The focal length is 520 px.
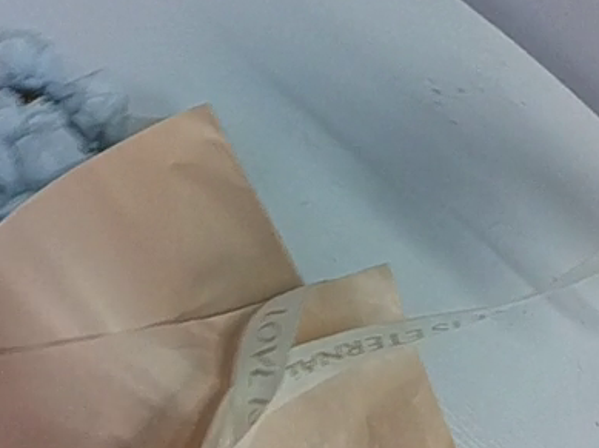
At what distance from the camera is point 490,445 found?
0.274 meters

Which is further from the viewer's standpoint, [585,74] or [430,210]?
[585,74]

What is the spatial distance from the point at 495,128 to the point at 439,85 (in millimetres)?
59

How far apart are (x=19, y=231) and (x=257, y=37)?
26.6 cm

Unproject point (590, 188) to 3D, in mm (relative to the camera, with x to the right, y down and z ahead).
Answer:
(253, -32, 409)

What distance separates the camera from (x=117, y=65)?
0.351 m

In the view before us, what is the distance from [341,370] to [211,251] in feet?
0.269

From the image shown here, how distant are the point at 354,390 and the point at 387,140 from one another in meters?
0.202

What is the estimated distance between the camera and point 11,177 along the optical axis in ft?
0.687

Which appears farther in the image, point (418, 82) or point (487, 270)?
point (418, 82)

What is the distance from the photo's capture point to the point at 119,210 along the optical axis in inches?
8.87

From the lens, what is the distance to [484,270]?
336 mm

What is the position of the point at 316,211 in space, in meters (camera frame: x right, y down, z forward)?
(0.011, -0.008, 0.328)

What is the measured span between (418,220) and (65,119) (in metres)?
0.228

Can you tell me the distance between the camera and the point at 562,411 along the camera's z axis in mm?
295

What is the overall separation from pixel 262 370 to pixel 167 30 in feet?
0.927

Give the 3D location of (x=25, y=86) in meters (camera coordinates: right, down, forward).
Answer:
(-0.149, -0.074, 0.252)

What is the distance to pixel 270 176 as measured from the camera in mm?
333

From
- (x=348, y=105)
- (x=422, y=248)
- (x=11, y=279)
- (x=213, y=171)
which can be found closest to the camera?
(x=11, y=279)

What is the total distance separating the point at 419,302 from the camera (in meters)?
0.312

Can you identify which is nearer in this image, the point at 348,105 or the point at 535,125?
the point at 348,105

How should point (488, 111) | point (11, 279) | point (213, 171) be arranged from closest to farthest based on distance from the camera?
point (11, 279) < point (213, 171) < point (488, 111)

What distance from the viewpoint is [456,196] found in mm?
363
